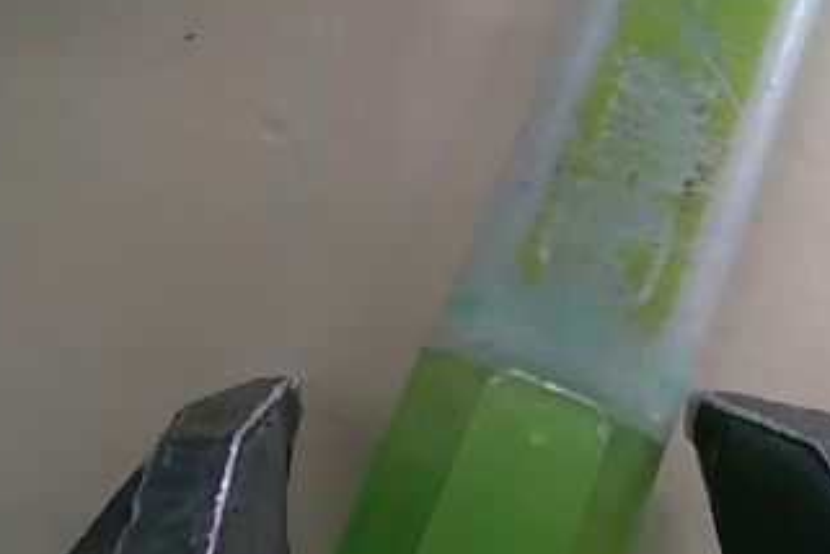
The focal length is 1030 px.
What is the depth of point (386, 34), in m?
0.12
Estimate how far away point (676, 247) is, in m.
0.10
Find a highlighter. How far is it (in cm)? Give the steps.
Location: (603, 286)
Opposite edges: (490, 224), (710, 316)
Size in the image = √((710 - 490)² + (316 - 224)²) = 238 px
Physical size ≈ 2.3 cm
Distance = focal length · physical size / size in the image = 1030 · 2.3 / 238 = 10.0 cm
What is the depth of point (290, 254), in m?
0.11
